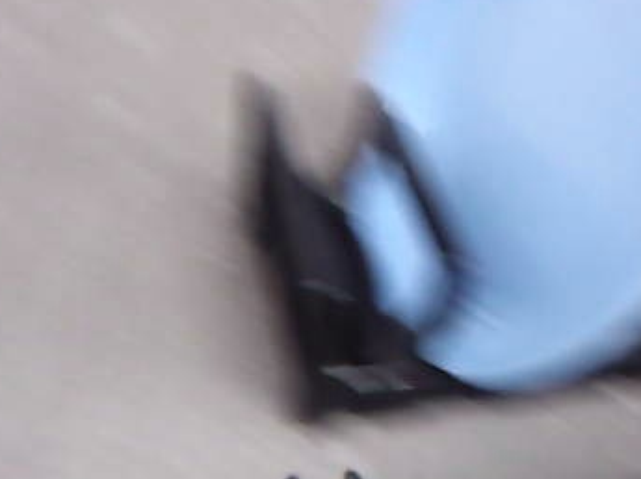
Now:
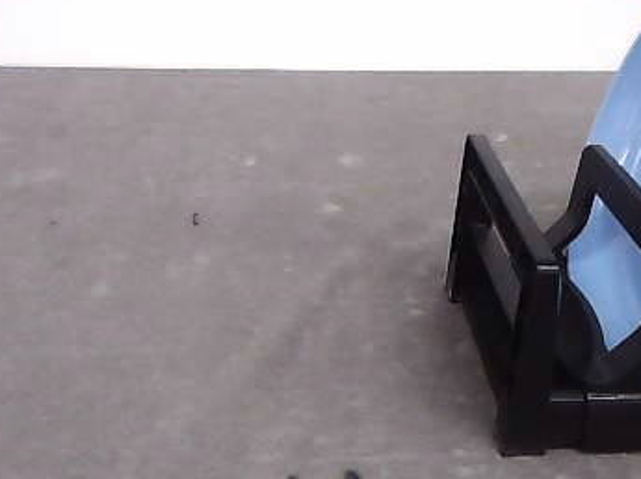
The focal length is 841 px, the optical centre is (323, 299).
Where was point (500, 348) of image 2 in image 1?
[289, 321]
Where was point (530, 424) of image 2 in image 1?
[315, 405]
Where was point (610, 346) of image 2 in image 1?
[391, 310]
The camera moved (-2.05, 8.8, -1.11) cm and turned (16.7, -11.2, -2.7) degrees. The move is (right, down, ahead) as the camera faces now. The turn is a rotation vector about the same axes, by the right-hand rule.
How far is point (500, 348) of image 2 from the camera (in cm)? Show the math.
Match in image 1: (289, 321)
Lens distortion: small
Without the rotation = (289, 321) rotated by (-16.7, 11.2, 2.7) degrees = (451, 580)
Parallax in y = 580 − 348 = 232 px
Pixels from centre = 580 − 299 = 281 px
Depth = (focal length × move down − pixels from centre × move ahead) ÷ parallax = (841 × 8.8 − 281 × (-1.11)) ÷ 232 = (7400.8 − (-311.91)) ÷ 232 = 7712.71 ÷ 232 = 33.2 cm
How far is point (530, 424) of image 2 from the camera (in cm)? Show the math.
Match in image 1: (315, 405)
Lens distortion: small
Without the rotation = (315, 405) rotated by (-16.7, 11.2, 2.7) degrees = (477, 680)
Parallax in y = 680 − 424 = 256 px
Pixels from centre = 680 − 299 = 381 px
Depth = (focal length × move down − pixels from centre × move ahead) ÷ parallax = (841 × 8.8 − 381 × (-1.11)) ÷ 256 = (7400.8 − (-422.91)) ÷ 256 = 7823.71 ÷ 256 = 30.6 cm
